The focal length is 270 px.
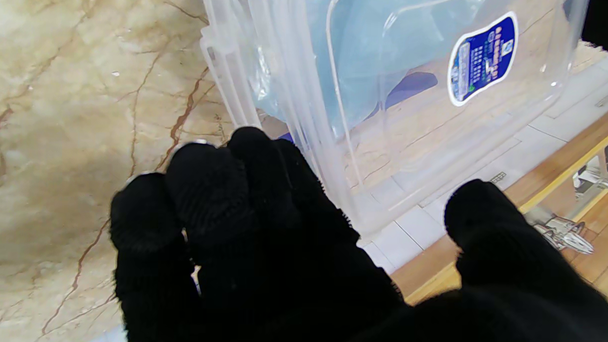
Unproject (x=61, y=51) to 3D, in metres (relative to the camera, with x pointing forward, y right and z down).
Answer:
(0.139, -0.127, -0.062)

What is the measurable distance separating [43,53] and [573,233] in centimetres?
57.7

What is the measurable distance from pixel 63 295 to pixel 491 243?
0.340 metres

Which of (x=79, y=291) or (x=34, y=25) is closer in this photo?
(x=34, y=25)

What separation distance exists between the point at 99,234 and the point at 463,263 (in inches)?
10.38

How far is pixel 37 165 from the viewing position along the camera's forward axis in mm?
168

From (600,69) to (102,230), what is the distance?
3.228ft

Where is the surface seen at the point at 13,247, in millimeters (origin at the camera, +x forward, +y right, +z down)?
(194, -212, 56)

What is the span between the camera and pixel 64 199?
19.1 centimetres

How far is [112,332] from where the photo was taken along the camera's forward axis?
0.330 m

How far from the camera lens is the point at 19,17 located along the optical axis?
0.402ft

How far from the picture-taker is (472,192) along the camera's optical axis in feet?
0.340

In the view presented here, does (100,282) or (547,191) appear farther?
(547,191)

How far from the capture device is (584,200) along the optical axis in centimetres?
40.8

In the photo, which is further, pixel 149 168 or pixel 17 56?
pixel 149 168

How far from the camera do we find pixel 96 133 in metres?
0.174

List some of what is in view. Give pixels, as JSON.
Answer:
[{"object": "crate wall", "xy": [302, 139]}]

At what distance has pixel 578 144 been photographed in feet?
1.579
